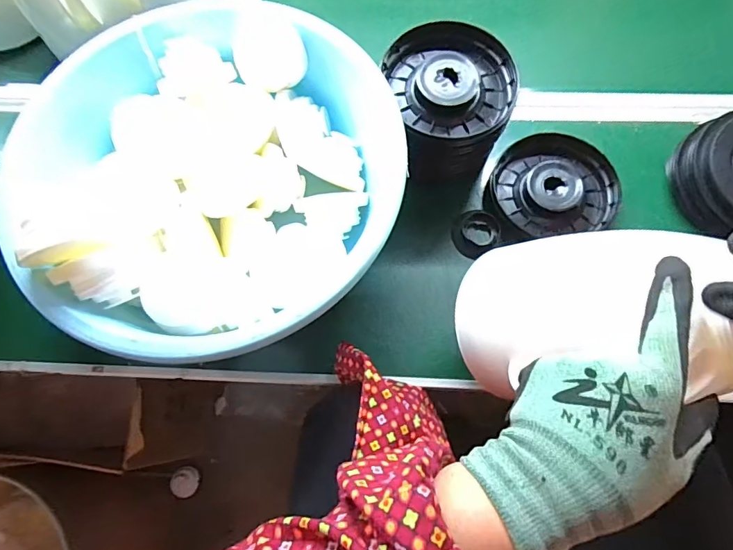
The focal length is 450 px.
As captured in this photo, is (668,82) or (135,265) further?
(668,82)

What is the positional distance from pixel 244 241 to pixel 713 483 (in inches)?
19.71

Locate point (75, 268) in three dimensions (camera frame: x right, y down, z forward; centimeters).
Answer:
(-25.3, -0.6, 38.9)

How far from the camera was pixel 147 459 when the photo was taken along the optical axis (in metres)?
0.825

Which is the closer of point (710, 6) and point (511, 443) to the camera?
point (511, 443)

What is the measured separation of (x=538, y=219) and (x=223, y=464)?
987 millimetres

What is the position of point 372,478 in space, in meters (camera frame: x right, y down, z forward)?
(0.003, 0.122, 0.271)

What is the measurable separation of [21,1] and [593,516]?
738 mm

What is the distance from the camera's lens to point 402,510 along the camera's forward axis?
22.9cm

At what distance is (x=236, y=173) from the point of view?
0.489 m

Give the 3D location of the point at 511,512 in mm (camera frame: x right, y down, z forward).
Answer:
(74, 121, 230)

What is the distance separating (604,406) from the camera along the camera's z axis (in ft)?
0.765

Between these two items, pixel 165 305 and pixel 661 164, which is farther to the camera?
pixel 661 164

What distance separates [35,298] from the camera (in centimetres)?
36.8

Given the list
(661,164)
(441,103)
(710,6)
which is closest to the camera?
(441,103)

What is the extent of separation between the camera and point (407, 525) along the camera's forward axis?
22.3cm

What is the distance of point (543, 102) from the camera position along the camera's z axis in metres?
0.670

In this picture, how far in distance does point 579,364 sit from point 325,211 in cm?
32.6

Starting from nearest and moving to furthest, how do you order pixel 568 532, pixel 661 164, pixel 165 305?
pixel 568 532, pixel 165 305, pixel 661 164

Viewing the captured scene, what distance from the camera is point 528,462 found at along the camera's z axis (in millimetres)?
243

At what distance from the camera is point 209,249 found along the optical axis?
1.580 ft

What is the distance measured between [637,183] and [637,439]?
43.3cm

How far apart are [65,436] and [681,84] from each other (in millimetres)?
1577
